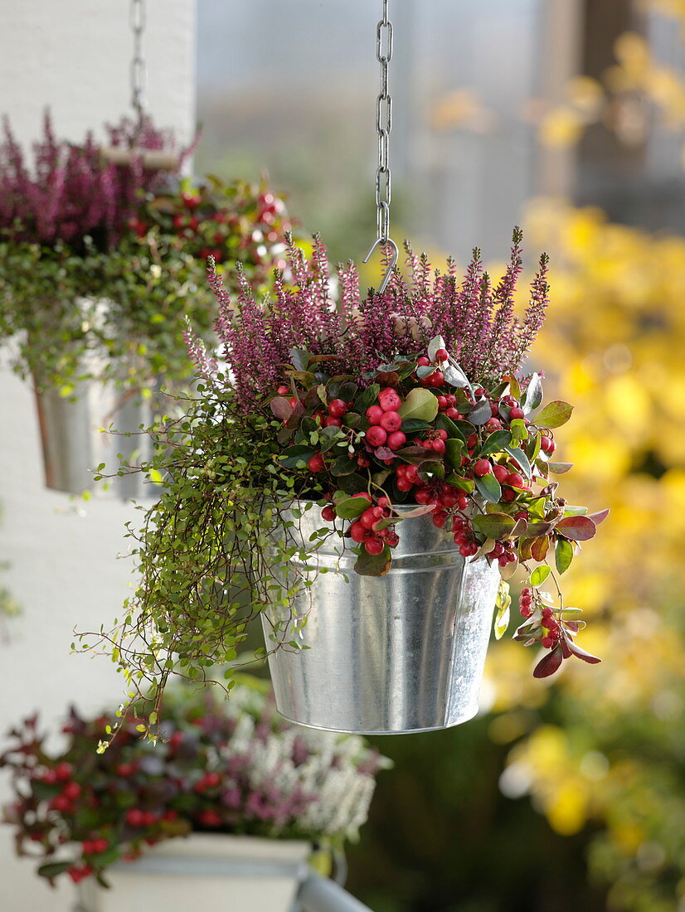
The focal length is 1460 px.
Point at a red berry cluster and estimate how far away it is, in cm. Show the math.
Location: (386, 421)
Edge pixels: (385, 446), (387, 386)
Apparent span = sqrt((387 - 385)**2 + (446 - 386)**2) = 60 px
Physical span ~ 4.5 cm
Distance from the camera = focal length * physical span / apparent span = 1460 * 4.5 / 60 = 109.5 cm
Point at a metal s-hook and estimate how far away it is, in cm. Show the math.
Location: (390, 264)
Edge pixels: (382, 293), (383, 237)
Apparent span = sqrt((383 - 382)**2 + (293 - 237)**2) = 56 px
Physical span ~ 4.6 cm
Distance from the camera = focal length * physical span / apparent span = 1460 * 4.6 / 56 = 119.9 cm
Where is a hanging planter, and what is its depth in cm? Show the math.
Location: (358, 497)
Edge pixels: (279, 705), (515, 235)
Apparent span = sqrt((515 - 279)**2 + (705 - 235)**2) = 526 px
Physical span ~ 42.8 cm
Distance from the camera = focal length * physical span / apparent span = 1460 * 42.8 / 526 = 118.8 cm
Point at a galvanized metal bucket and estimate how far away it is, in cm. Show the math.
Location: (384, 636)
Edge pixels: (274, 685), (497, 583)
Apparent span = sqrt((497 - 274)**2 + (685 - 583)**2) = 245 px
Physical span ~ 20.1 cm
Distance from the camera = focal length * physical span / apparent span = 1460 * 20.1 / 245 = 119.8 cm
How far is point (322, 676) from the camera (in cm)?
121.2
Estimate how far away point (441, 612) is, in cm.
119.9
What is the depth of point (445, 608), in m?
1.200
